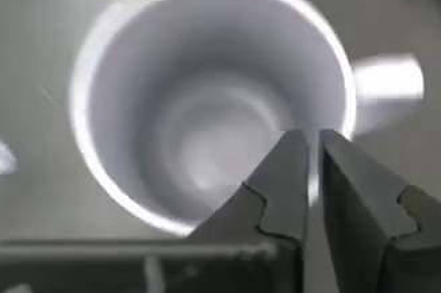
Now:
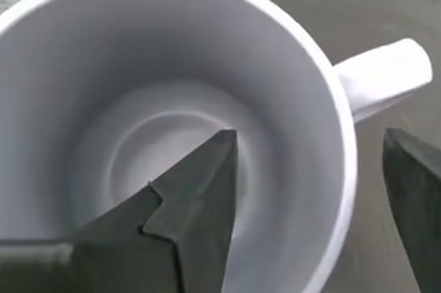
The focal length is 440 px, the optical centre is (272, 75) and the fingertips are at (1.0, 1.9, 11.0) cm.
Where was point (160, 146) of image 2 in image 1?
[206, 128]
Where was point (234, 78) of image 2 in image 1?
[274, 74]
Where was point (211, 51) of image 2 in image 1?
[260, 55]
